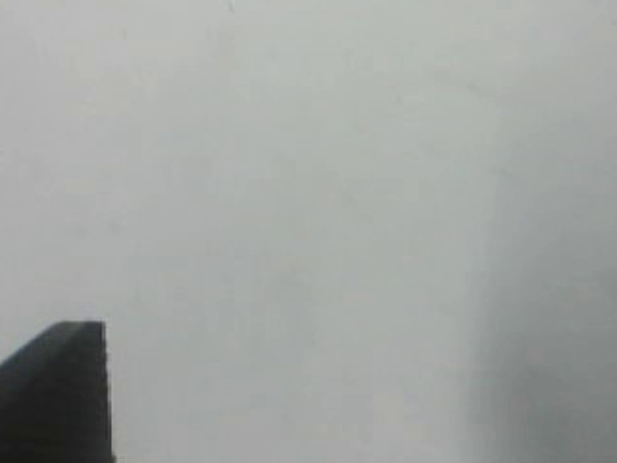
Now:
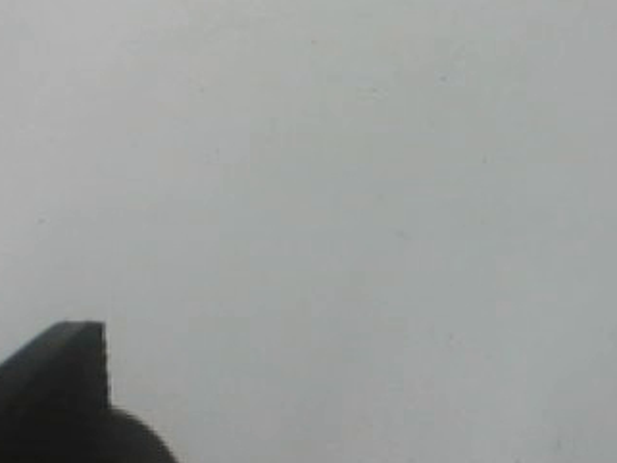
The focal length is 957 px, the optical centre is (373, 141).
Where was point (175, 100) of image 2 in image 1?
out of view
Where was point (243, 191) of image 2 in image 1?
out of view
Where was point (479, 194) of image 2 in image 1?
out of view
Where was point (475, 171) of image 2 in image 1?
out of view
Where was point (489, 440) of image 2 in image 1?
out of view
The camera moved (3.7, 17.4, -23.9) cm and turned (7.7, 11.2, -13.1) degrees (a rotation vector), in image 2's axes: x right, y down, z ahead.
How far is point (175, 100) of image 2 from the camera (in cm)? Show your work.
Same point in image 1: out of view, so can't triangulate
Depth by eye ≈ 40.8 cm
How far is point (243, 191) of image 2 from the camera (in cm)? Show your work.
Same point in image 1: out of view, so can't triangulate
Depth by eye ≈ 38.7 cm
